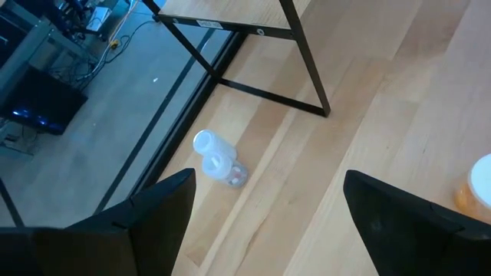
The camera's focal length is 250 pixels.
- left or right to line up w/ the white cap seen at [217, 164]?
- Left
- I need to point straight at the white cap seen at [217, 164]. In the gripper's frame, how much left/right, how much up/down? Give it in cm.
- Left: 5 cm / down: 7 cm
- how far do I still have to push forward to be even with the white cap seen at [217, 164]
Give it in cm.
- 17 cm
